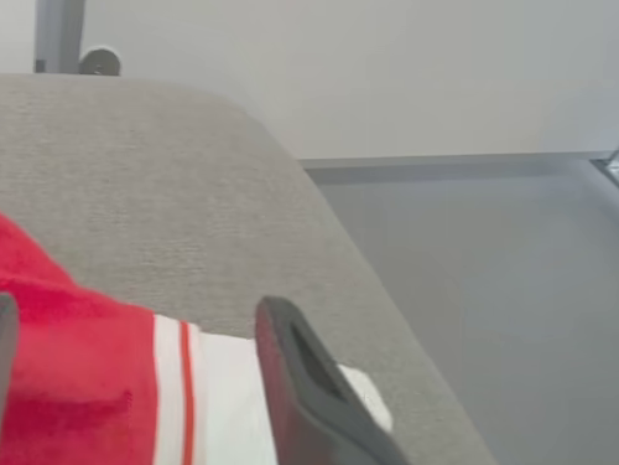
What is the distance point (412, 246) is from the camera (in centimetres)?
99.7

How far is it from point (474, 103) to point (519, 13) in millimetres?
143

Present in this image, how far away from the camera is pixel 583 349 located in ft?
3.152

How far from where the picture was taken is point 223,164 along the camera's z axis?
35.2 cm

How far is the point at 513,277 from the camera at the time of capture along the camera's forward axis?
1018 mm

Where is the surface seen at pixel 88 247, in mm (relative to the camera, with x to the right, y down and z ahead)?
(-97, 7, 263)

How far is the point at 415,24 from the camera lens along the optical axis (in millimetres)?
774

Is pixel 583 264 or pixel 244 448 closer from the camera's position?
pixel 244 448

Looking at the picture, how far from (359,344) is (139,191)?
126 mm

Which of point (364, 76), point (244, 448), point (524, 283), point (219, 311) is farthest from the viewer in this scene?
point (524, 283)

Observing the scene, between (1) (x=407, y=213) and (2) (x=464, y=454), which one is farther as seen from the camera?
(1) (x=407, y=213)

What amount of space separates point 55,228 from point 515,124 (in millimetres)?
891

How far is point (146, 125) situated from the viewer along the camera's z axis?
350 mm

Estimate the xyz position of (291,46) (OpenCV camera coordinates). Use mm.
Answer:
(-20, -209, 709)

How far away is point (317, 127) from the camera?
83.6cm

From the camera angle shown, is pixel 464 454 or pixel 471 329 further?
pixel 471 329

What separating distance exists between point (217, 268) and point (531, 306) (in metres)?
0.783

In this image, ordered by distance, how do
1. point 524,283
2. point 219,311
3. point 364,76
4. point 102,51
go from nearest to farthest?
point 219,311 < point 102,51 < point 364,76 < point 524,283

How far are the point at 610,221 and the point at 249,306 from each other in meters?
1.052

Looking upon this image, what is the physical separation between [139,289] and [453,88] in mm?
726

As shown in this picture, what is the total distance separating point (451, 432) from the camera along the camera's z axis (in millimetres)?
284

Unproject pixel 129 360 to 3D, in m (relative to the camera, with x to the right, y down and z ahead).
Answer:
(-0.057, 0.042, 0.194)

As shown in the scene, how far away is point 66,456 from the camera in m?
0.170
